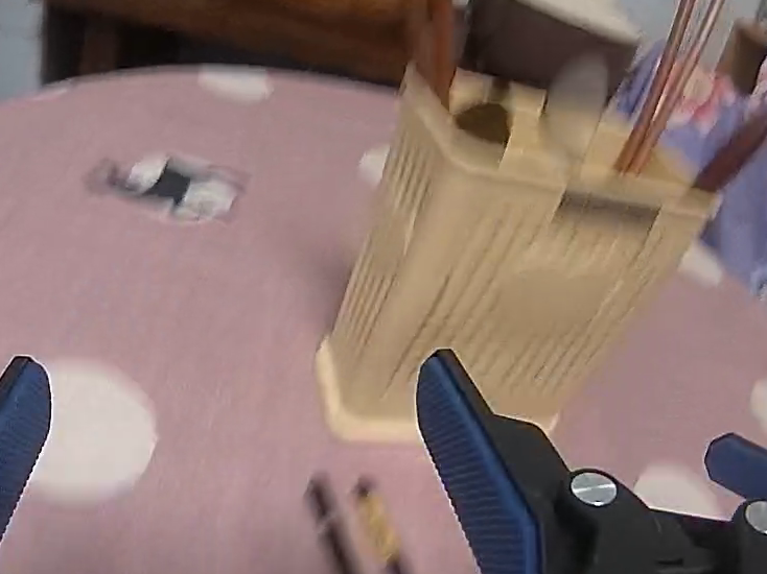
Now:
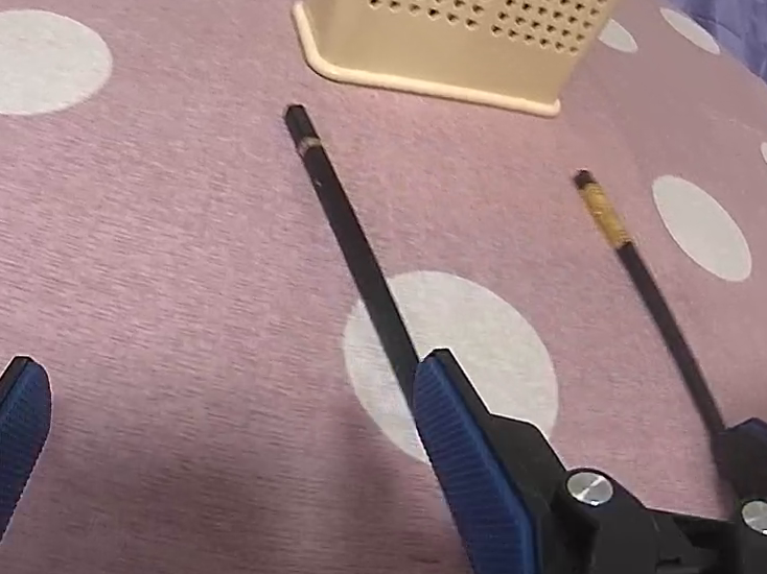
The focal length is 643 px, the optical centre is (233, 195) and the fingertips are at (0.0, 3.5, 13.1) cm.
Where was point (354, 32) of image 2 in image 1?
[375, 391]
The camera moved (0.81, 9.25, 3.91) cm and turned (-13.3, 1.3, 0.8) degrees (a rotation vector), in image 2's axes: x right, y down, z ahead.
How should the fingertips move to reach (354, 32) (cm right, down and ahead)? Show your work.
In image 1: (375, 391)
Lens distortion: too large to triangulate
Depth by eye ≈ 25.2 cm
Right of the camera ≈ 4.9 cm
Down from the camera ≈ -6.6 cm
From the fingertips = (right, down, depth) − fingertips = (4.9, -6.6, 25.2) − (0.0, 3.5, 13.1) = (4.9, -10.1, 12.1) cm
Between the fingers? no
